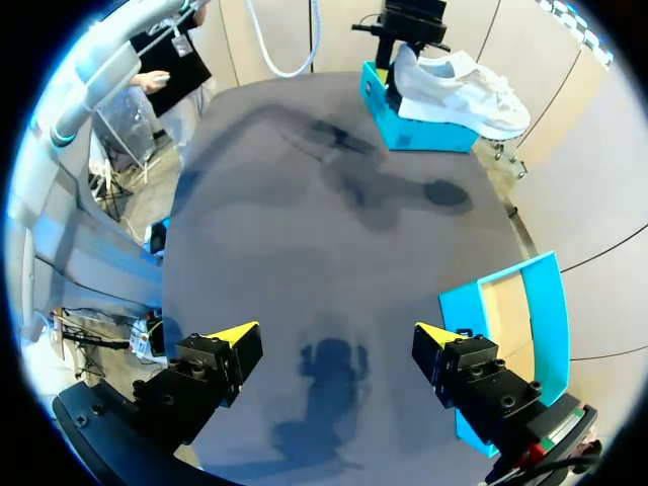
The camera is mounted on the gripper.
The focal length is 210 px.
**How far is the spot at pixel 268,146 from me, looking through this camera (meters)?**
0.542m

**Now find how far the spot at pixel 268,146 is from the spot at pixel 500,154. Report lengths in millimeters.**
2343mm

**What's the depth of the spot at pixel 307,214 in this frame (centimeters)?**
46.8cm

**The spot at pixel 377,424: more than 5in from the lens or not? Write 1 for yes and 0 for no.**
1

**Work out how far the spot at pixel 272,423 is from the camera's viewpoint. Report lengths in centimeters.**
31.0cm

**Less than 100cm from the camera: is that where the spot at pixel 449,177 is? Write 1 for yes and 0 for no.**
1

